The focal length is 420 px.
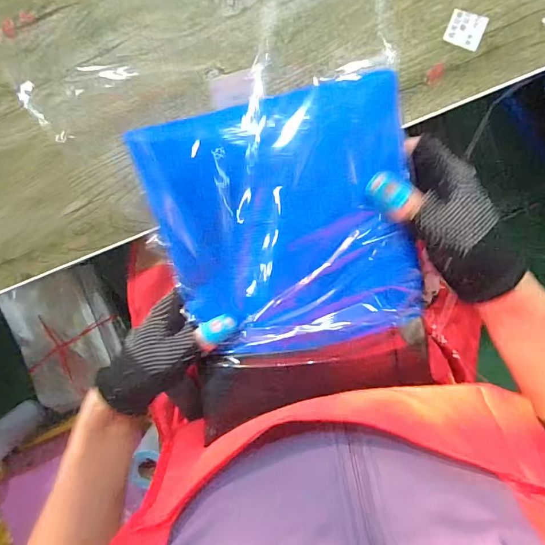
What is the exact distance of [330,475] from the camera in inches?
8.97

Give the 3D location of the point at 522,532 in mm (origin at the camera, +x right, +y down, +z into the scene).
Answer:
(113, 117, 195)

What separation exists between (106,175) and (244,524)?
0.318m

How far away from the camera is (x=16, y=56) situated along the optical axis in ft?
1.251

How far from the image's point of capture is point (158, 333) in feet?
1.141

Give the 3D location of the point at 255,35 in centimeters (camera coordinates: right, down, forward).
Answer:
(-1.5, -20.9, 36.4)

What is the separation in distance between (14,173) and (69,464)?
0.271 meters

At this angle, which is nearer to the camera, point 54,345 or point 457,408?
point 457,408

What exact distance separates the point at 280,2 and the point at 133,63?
0.142 meters

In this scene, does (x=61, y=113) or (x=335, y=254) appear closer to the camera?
(x=335, y=254)

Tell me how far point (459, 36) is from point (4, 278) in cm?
48.0

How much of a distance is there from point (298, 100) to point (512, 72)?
204 mm

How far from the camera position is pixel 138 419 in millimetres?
375

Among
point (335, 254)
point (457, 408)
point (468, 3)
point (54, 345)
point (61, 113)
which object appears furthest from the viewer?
point (54, 345)

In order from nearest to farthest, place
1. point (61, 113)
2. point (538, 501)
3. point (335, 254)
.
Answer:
point (538, 501) < point (335, 254) < point (61, 113)

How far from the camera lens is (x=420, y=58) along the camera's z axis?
0.359 meters

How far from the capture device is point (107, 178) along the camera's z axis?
1.301ft

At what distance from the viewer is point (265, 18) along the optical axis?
0.362 meters

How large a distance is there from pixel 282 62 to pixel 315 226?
0.168 meters

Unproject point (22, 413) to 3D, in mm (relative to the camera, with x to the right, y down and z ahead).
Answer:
(-514, 288, 871)

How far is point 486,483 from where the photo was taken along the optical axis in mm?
215

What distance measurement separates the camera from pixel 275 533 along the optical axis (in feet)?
0.680

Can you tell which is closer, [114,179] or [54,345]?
[114,179]
